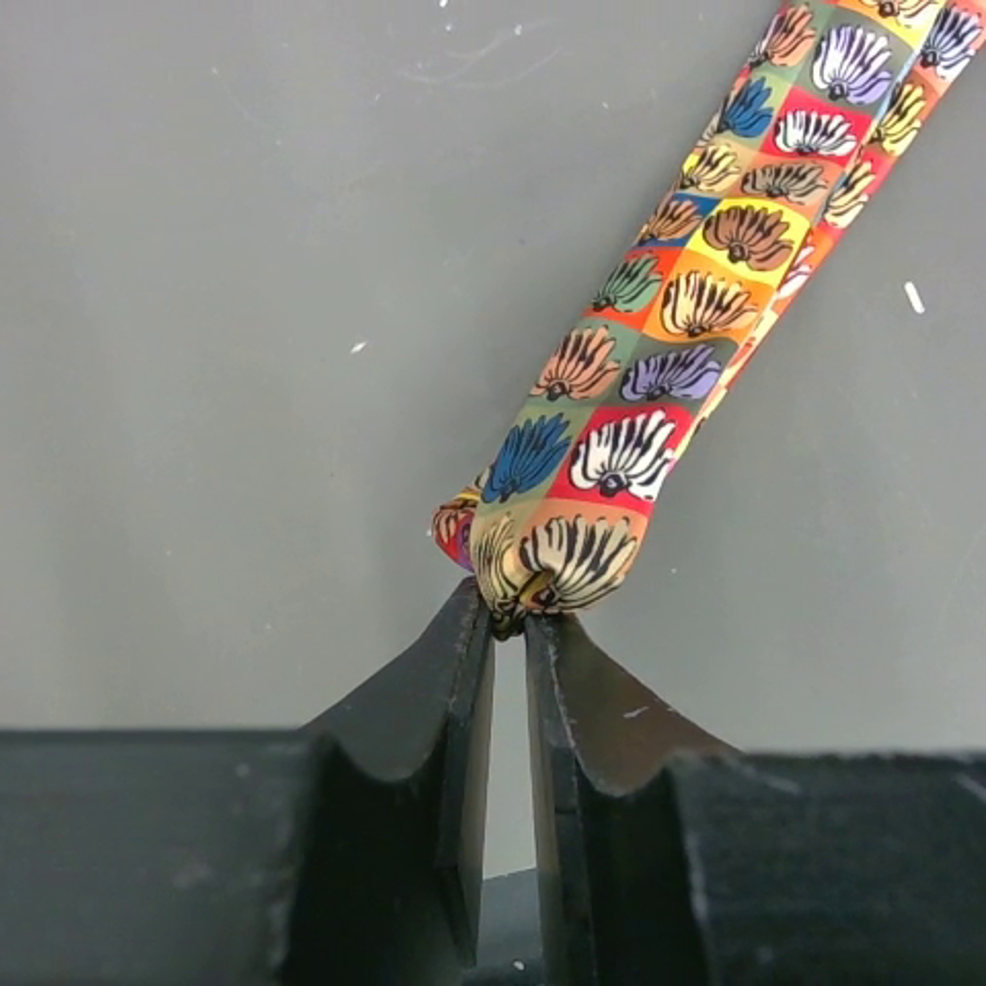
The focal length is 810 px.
> find the forward offset of the fabric at x=843, y=81 from the fingertips along the approach axis
Report lengths in m. Tell me briefly.
About 0.100 metres along the axis.
> How far is the fabric at x=843, y=81 laterally from where the fingertips are? Report lengths in m. Tell me briefly.
Close to 0.076 metres right.
